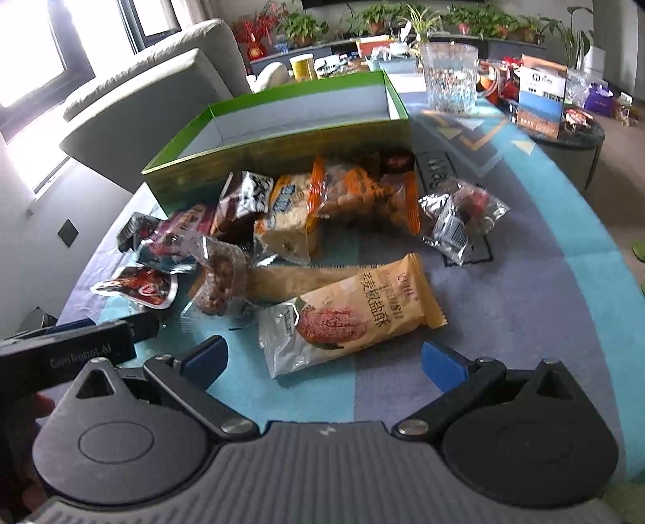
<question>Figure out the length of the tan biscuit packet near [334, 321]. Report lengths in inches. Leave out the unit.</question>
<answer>4.4</answer>
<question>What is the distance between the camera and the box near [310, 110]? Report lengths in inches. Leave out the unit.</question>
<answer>16.0</answer>
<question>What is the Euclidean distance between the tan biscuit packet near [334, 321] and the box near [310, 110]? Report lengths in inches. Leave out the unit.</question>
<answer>14.1</answer>
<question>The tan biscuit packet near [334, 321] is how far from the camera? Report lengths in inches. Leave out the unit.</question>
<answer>6.8</answer>
